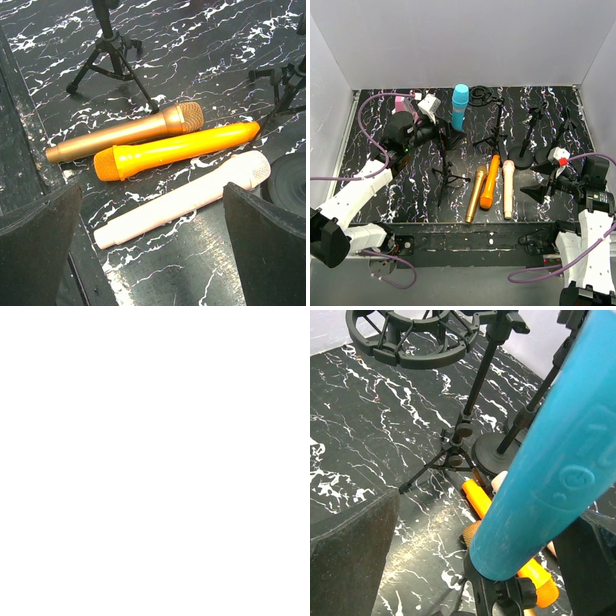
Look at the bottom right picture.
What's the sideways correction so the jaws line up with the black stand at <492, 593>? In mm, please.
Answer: Right: 12 millimetres.
